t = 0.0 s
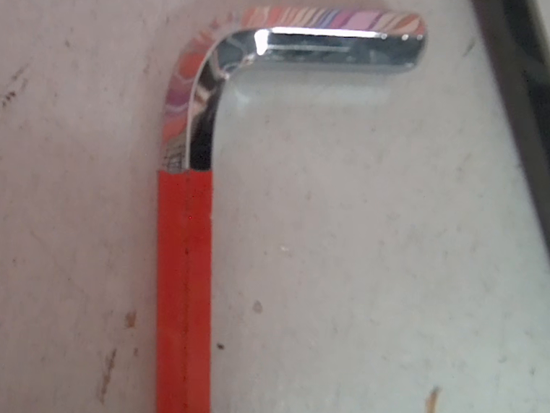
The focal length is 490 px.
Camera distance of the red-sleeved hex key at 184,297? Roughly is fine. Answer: 4 inches.
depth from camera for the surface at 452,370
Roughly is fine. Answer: 4 inches.
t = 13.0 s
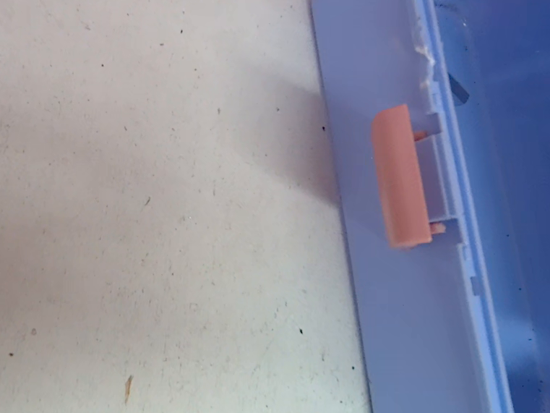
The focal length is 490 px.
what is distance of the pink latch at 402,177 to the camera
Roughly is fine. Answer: 7 inches.
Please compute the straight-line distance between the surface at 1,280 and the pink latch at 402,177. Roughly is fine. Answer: 6 inches.
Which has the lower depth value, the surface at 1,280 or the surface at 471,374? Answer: The surface at 1,280.
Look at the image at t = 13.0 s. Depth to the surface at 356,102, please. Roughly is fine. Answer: 10 inches.
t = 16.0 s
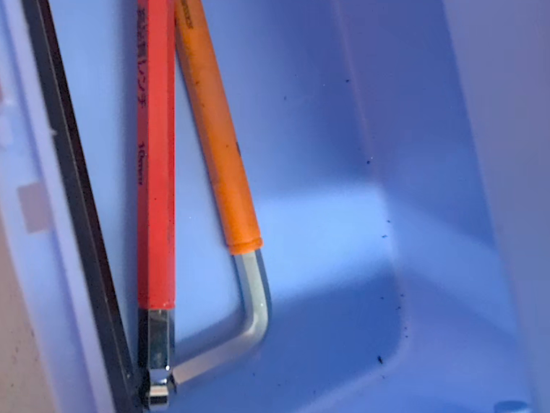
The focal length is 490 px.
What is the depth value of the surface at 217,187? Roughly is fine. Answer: 6 inches.
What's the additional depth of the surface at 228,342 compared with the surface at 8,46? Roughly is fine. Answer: 4 inches.
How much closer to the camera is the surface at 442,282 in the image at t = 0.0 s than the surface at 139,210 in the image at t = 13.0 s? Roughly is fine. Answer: 3 inches.
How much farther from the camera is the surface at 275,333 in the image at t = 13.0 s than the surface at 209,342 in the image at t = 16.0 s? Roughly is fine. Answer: 3 inches.
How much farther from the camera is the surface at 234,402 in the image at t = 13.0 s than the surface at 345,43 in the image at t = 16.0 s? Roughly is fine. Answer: 1 inch.
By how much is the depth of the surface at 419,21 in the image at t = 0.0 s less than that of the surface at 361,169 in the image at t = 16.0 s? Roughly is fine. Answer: 3 inches.
